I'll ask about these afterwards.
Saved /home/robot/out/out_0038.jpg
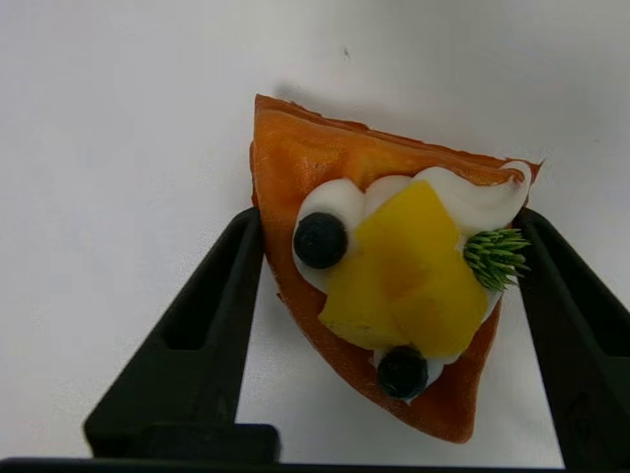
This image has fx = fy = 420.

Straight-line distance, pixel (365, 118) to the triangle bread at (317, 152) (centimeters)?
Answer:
5.7cm
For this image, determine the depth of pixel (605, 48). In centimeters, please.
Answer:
16.8cm
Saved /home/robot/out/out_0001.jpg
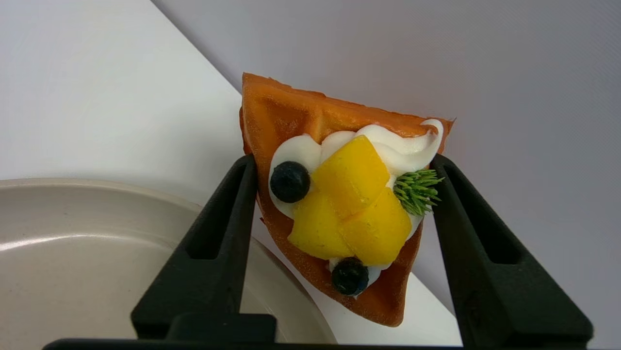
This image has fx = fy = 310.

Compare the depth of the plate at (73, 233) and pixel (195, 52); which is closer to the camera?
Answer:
the plate at (73, 233)
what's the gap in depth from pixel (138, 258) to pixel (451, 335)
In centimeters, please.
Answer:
6.3cm
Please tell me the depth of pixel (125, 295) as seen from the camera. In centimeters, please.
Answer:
13.5cm
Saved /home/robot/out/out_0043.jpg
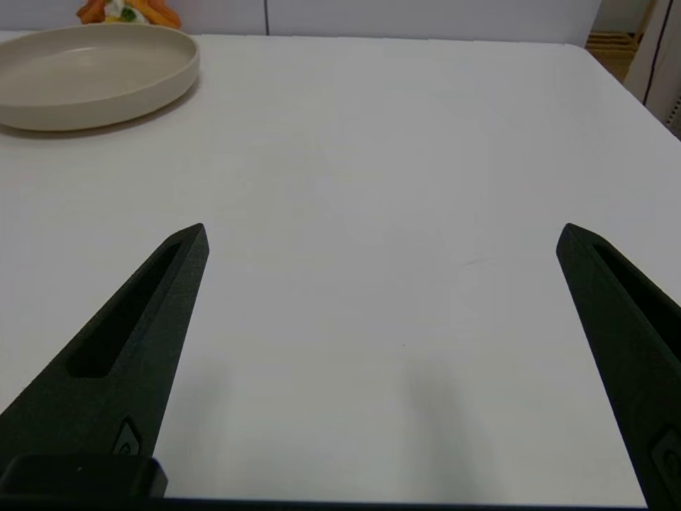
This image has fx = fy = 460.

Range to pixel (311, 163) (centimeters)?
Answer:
34.3cm
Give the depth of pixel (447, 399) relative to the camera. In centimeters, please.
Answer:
18.7cm
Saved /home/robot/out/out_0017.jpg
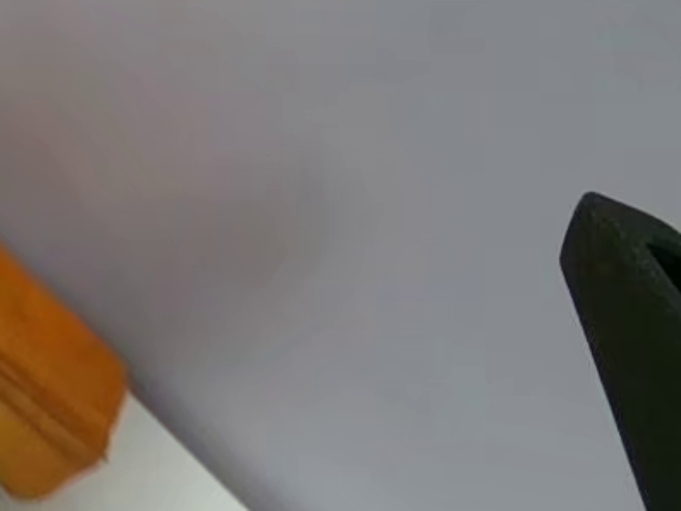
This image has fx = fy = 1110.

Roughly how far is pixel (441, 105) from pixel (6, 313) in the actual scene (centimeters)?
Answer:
9.9cm
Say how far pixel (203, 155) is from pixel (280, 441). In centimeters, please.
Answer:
8.2cm
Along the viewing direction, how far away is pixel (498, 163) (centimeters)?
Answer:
22.7cm
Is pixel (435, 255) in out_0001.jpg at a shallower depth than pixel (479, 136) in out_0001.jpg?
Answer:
no
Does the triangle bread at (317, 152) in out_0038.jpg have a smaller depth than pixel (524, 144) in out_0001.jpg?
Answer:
yes
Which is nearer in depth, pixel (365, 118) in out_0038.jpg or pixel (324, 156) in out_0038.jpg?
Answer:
pixel (324, 156) in out_0038.jpg
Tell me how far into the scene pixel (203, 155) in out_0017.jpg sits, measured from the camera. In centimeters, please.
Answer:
25.4cm
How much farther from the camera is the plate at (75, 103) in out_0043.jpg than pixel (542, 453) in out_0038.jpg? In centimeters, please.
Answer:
17.9cm
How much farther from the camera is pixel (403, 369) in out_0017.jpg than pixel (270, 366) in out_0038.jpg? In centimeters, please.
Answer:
9.9cm
